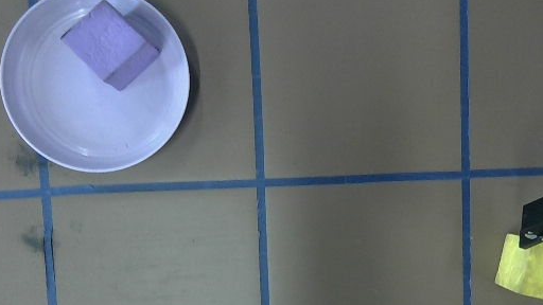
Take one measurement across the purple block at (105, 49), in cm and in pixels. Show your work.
True size ≈ 5.7 cm
Edge pixels: (90, 66), (130, 25)
Size in the image = sqrt((130 - 90)^2 + (66 - 25)^2) = 57 px
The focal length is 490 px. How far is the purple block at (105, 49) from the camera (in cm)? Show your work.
Depth = focal length * true size / size in the image = 490 * 5.7 / 57 = 49.0 cm
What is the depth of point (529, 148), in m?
0.58
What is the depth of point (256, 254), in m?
0.57
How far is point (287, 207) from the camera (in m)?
0.57
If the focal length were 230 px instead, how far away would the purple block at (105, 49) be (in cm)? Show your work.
Depth = focal length * true size / size in the image = 230 * 5.7 / 57 = 23.0 cm
